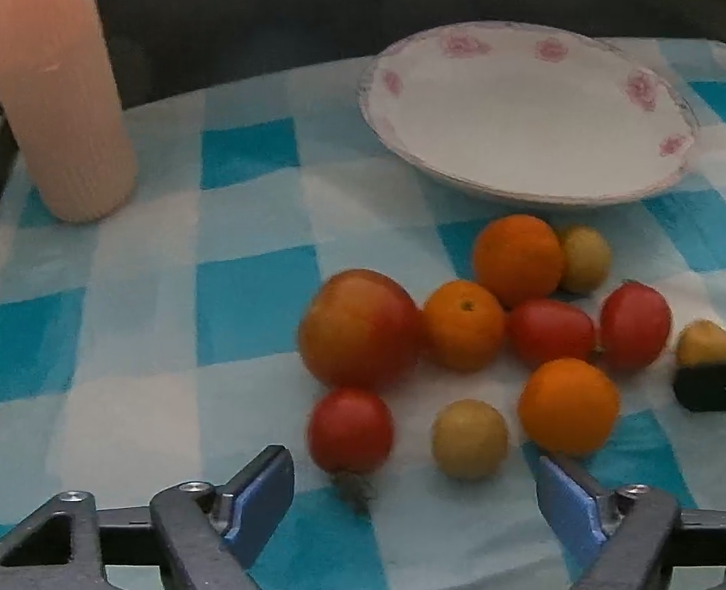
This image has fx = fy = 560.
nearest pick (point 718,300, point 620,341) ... point 620,341
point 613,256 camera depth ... 236mm
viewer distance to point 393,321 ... 182mm
